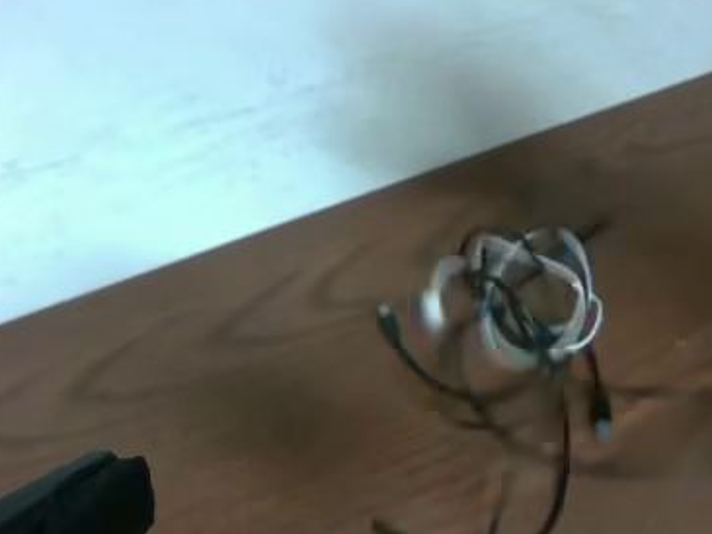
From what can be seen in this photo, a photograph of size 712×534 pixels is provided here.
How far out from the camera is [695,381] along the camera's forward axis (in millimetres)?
508

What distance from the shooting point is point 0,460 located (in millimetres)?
514

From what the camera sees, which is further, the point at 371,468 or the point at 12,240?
the point at 12,240

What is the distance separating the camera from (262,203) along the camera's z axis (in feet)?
2.060

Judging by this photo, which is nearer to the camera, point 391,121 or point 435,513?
point 435,513

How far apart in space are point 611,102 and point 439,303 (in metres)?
0.376

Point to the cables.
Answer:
(502, 303)

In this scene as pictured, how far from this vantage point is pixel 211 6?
0.476 m

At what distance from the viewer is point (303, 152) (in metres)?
0.606

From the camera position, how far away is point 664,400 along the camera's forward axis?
0.499 metres

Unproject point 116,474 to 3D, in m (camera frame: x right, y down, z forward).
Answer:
(-0.035, 0.030, 0.098)

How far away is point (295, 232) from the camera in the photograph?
64.9cm

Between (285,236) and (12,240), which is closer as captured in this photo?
(12,240)

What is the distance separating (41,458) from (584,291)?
0.469 m

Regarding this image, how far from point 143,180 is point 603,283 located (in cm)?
42.2

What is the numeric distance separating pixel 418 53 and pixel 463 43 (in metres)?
0.049

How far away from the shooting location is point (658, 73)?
0.749 meters

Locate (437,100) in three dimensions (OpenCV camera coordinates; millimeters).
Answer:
(83, -167, 629)
